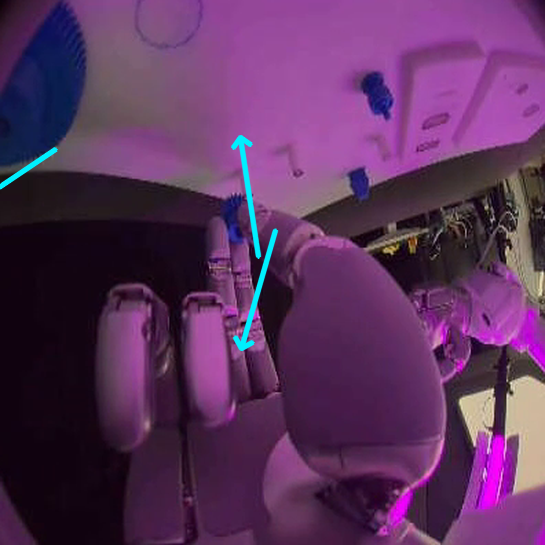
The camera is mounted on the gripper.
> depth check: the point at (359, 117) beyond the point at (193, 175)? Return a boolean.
False
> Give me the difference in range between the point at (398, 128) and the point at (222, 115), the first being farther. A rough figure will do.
The point at (398, 128) sits deeper in the scene than the point at (222, 115), by 1 inch.
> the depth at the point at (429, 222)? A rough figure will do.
From the viewpoint of this photo, the point at (429, 222) is 42 inches away.
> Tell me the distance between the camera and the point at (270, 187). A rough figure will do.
The camera's distance to the point at (270, 187) comes out to 7 inches.
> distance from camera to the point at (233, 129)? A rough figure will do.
Along the camera's viewing axis, the point at (233, 129) is 4 inches out.
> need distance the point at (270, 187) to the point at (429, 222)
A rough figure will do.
The point at (270, 187) and the point at (429, 222) sit about 59 inches from each other.
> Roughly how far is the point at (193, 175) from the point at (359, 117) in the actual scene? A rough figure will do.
The distance of the point at (193, 175) from the point at (359, 117) is about 5 inches.
